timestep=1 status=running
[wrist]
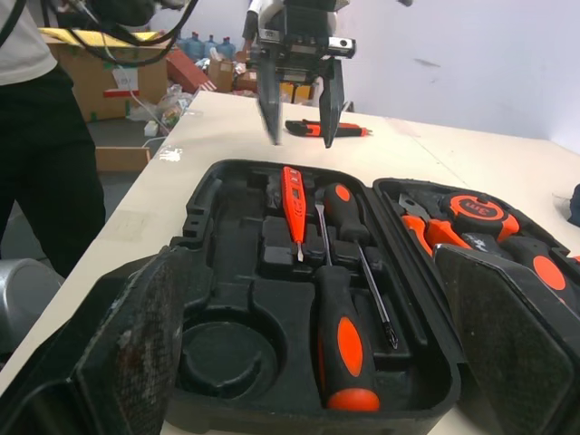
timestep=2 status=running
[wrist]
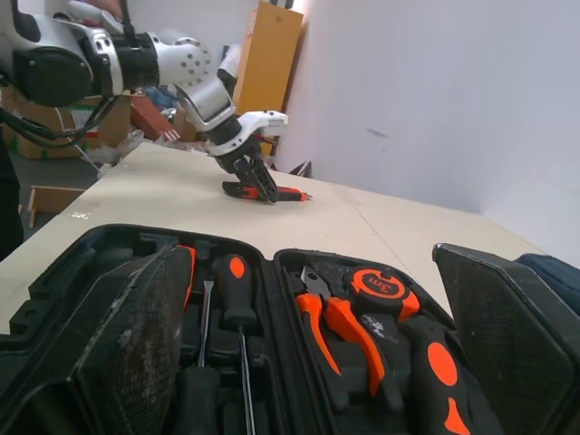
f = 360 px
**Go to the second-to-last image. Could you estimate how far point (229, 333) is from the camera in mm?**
Somewhere near 171 mm.

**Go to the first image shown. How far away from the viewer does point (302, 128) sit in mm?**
Estimated at 520 mm.

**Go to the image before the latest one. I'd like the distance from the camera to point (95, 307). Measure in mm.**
It's 61 mm away.

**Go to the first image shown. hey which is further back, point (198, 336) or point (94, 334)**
My answer is point (198, 336).

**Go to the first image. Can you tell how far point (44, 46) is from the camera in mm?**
I'd estimate 592 mm.

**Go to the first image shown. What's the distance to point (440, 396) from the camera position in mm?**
It's 152 mm away.

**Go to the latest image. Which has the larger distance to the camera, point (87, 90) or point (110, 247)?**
My answer is point (87, 90).

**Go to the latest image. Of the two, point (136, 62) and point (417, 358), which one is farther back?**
Point (136, 62), by depth.

